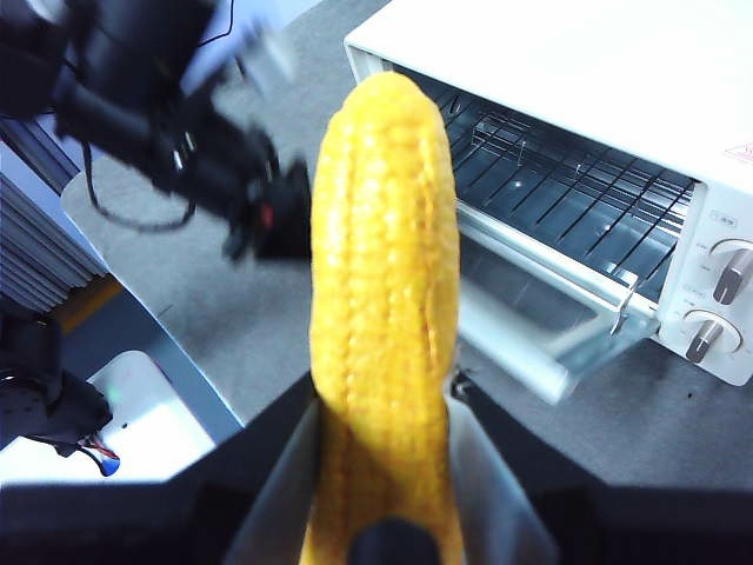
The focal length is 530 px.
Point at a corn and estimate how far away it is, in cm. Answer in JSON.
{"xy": [382, 218], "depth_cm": 10.9}
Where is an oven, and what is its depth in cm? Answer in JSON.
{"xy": [597, 117], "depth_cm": 31.0}
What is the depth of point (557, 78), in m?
0.338
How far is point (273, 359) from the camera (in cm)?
51.3
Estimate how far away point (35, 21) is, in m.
0.304
